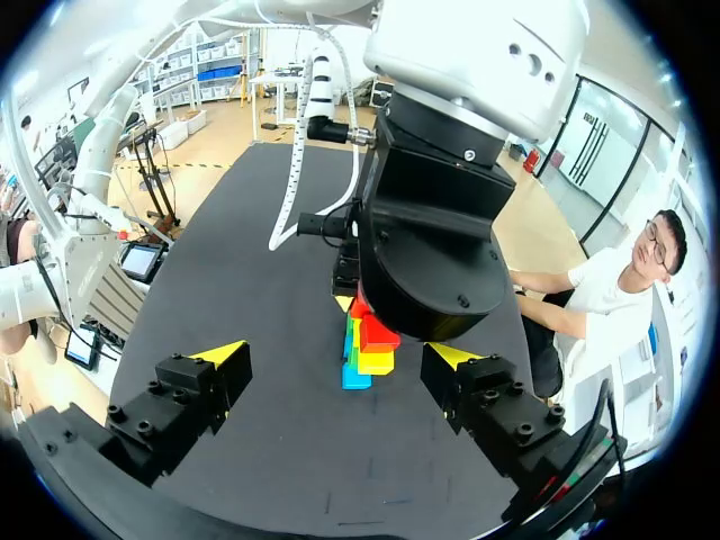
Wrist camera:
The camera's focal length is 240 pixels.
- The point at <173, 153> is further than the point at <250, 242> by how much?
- By about 1545 millimetres.
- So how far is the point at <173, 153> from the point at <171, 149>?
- About 177 millimetres.
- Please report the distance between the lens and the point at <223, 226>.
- Close to 407 millimetres.
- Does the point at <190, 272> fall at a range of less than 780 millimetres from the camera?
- Yes.
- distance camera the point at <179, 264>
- 343 millimetres.
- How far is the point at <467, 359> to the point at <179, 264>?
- About 429 millimetres apart.
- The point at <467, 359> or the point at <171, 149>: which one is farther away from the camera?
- The point at <171, 149> is farther.
